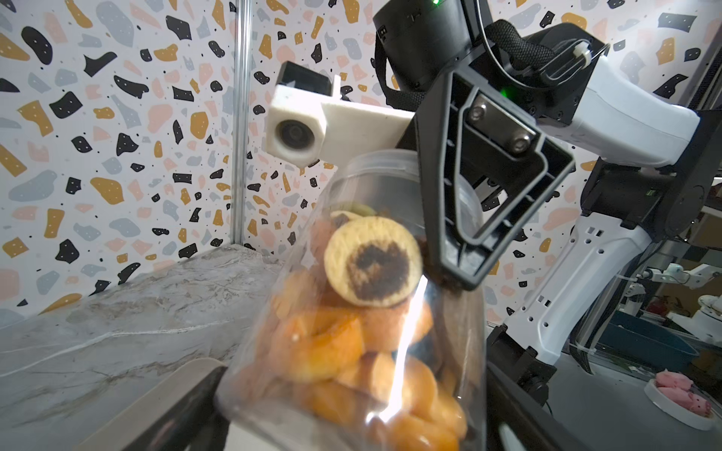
> Can you tell me which is farther away, point (x=114, y=23) or point (x=544, y=82)? Tell me briefly.
Point (x=114, y=23) is further.
> If I'm looking through this camera, how far away is point (x=223, y=355) (centimeters)? Round it. Tell me briefly.
Depth: 43 centimeters.
> I'm wondering how far point (x=223, y=355) is from point (x=73, y=281). Use centimeters. Round it. Tell me briefly.
Roughly 33 centimeters in a straight line.
> Point (x=143, y=307): more than 30 centimeters from the lens or not?
Yes
